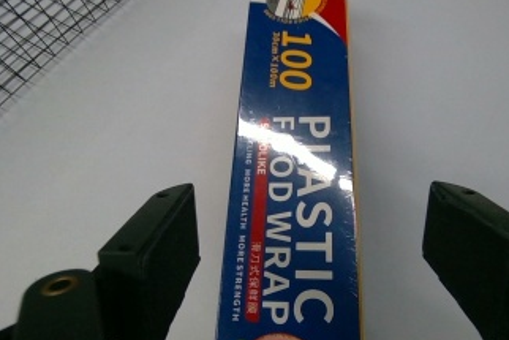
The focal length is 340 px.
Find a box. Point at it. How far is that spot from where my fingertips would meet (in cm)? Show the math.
Where the fingertips would meet: pixel (309, 206), depth: about 11.2 cm
Box: pixel (288, 310), depth: about 12.1 cm
Ahead = object depth - fingertip depth = 12.1 - 11.2 = 0.9 cm
Right of the fingertips: about -0.7 cm
Down from the fingertips: about 3.7 cm
Straight-line distance = sqrt(ahead^2 + right^2 + down^2) = sqrt(0.9^2 + (-0.7)^2 + 3.7^2) = 3.9 cm
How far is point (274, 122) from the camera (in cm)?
15.1
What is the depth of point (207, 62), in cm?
23.7
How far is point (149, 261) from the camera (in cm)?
6.8
